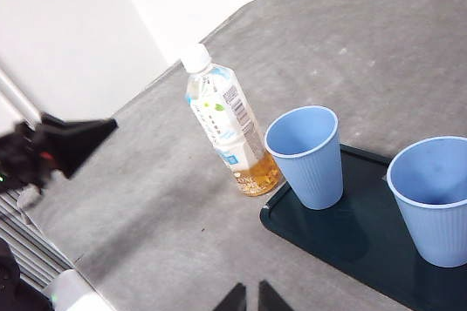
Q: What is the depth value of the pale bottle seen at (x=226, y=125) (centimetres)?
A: approx. 47.9 cm
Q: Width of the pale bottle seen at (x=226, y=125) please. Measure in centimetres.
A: approx. 6.6 cm
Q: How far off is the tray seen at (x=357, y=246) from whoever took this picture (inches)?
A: approx. 17.1 in
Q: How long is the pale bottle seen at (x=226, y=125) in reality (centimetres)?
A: approx. 20.9 cm
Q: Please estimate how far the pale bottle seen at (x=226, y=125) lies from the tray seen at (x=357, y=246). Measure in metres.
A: approx. 0.210 m
